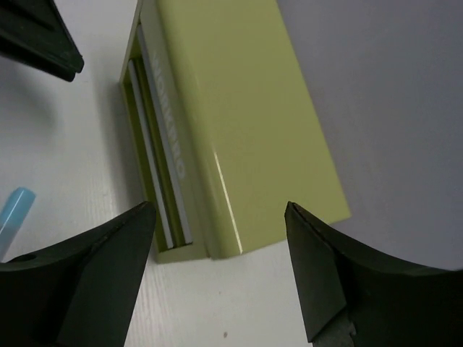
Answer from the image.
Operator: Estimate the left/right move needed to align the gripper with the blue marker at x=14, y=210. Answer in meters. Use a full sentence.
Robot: Seen from the wrist camera, the blue marker at x=14, y=210 is offset from the fingertips by 0.232 metres left.
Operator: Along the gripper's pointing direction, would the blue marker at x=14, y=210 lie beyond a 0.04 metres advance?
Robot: Yes
